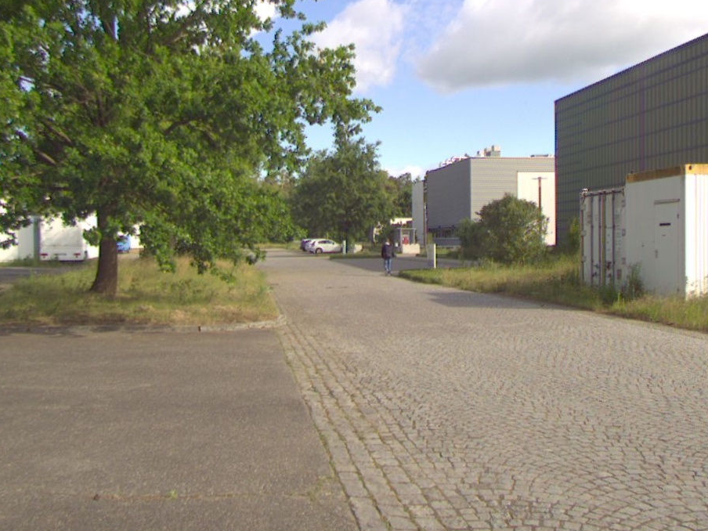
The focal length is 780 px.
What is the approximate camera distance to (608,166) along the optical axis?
153ft

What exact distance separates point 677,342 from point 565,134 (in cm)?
4364

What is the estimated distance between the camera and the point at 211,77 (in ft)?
45.2

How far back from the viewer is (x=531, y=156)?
74.2 meters

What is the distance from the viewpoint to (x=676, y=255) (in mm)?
16002

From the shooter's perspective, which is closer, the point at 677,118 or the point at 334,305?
the point at 334,305

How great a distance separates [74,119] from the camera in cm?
1593

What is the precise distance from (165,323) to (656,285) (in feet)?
33.3

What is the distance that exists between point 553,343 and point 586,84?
41226mm

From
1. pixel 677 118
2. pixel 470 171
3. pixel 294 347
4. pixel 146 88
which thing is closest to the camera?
pixel 294 347

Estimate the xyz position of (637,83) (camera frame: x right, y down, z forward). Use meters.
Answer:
(15.37, -9.55, 43.05)

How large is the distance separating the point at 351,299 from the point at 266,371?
10710mm

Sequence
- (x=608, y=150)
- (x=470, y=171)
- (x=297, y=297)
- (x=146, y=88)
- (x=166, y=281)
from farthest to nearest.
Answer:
(x=470, y=171) → (x=608, y=150) → (x=297, y=297) → (x=166, y=281) → (x=146, y=88)

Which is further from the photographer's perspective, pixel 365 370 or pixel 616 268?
pixel 616 268

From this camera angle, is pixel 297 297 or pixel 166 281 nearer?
pixel 166 281

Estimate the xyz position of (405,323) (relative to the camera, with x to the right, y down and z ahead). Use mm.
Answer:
(891, 993, 13809)

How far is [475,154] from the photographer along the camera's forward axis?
241 ft

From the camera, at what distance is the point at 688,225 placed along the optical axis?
51.0 feet

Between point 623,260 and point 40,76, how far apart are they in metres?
13.2

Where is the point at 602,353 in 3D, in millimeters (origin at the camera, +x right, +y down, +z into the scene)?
(3142, 1075, 10125)

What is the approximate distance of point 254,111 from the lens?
12.4 m

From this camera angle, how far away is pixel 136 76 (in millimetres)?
13890

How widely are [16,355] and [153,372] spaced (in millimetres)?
2463
